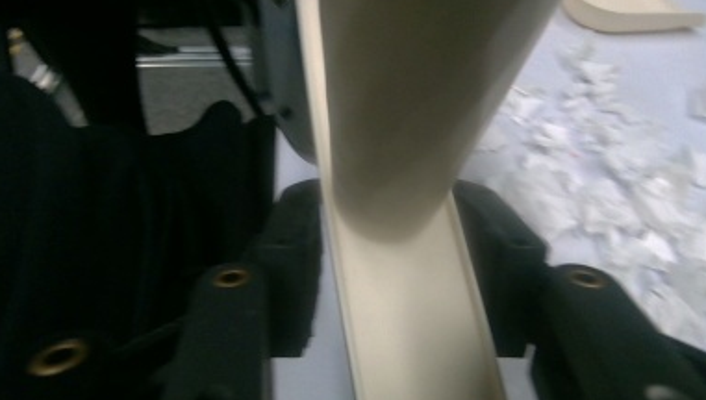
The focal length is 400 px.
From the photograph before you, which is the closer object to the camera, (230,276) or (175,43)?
(230,276)

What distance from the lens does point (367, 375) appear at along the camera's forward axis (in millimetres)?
75

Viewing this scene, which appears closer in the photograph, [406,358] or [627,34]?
[406,358]

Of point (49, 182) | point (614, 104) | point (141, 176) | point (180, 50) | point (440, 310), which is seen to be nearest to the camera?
point (440, 310)

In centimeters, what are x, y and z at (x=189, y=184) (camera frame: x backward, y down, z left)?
(-28.4, -1.1, 11.5)

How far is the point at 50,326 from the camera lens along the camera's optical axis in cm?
18.7

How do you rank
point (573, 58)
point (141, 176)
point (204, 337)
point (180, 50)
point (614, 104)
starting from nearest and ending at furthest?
1. point (204, 337)
2. point (141, 176)
3. point (614, 104)
4. point (573, 58)
5. point (180, 50)

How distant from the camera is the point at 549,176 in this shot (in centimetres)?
23.2

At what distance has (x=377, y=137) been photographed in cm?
6.7

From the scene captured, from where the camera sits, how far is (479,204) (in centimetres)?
9.2

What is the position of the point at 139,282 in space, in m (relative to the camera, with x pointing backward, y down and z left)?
(-0.220, 0.045, 0.117)

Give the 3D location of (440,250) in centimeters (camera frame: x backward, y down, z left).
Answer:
(-8.7, 1.1, -1.9)

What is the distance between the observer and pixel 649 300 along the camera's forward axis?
0.194 metres

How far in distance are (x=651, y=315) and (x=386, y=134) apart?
0.196m

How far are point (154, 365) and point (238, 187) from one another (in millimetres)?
226

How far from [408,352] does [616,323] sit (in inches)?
1.38

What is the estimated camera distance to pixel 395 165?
71 mm

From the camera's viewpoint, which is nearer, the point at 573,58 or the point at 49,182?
the point at 49,182

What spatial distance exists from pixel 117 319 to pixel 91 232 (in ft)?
0.168

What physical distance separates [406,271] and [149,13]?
173.9cm

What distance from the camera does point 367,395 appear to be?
2.87 inches

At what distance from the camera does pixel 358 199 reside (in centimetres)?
8.3
